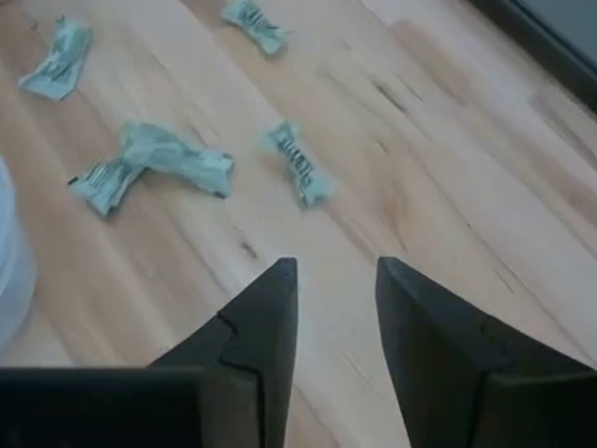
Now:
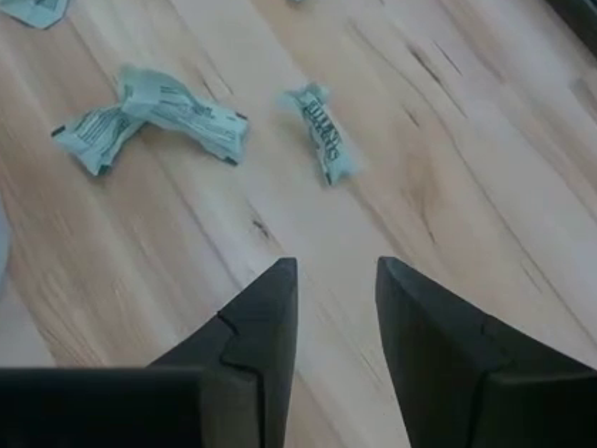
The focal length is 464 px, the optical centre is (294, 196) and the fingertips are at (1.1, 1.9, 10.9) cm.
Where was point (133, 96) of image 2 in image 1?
[133, 147]
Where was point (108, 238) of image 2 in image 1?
[117, 267]
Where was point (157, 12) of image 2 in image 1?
[152, 75]
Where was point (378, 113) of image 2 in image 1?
[349, 142]
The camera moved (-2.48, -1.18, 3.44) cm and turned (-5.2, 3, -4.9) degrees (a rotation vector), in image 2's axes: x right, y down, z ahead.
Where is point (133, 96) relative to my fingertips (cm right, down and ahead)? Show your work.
In image 1: (133, 147)
Lens distortion: small
Without the rotation = (133, 147) rotated by (5.2, -3, 4.9) degrees = (109, 87)
Parallax in x = 109 - 133 = -24 px
Pixels from centre = 109 - 294 = -185 px
Depth = (focal length * move right - pixels from centre * move ahead) / parallax = (464 * (-2.48) - (-185) * 3.44) / (-24) = (-1150.72 - (-636.4)) / (-24) = -514.32 / (-24) = 21.4 cm
Right of the camera = (x - centre x) * depth / focal length = (133 - 294) * 21.4 / 464 = -7.4 cm
Down from the camera = (y - centre y) * depth / focal length = (96 - 196) * 21.4 / 464 = -4.6 cm
Offset = (right, down, depth) - fingertips = (-7.4, -4.6, 21.4) - (1.1, 1.9, 10.9) = (-8.5, -6.5, 10.5) cm
Between the fingers? no
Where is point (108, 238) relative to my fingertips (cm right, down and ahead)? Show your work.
In image 1: (117, 267)
Lens distortion: small
Without the rotation = (117, 267) rotated by (5.2, -3, 4.9) degrees = (86, 209)
Parallax in y = 209 - 238 = -29 px
Pixels from centre = 209 - 196 = 13 px
Depth = (focal length * move down - pixels from centre * move ahead) / parallax = (464 * (-1.18) - 13 * 3.44) / (-29) = (-547.52 - 44.72) / (-29) = -592.24 / (-29) = 20.4 cm
Right of the camera = (x - centre x) * depth / focal length = (108 - 294) * 20.4 / 464 = -8.2 cm
Down from the camera = (y - centre y) * depth / focal length = (238 - 196) * 20.4 / 464 = 1.8 cm
Offset = (right, down, depth) - fingertips = (-8.2, 1.8, 20.4) - (1.1, 1.9, 10.9) = (-9.3, -0.1, 9.5) cm
Between the fingers? no
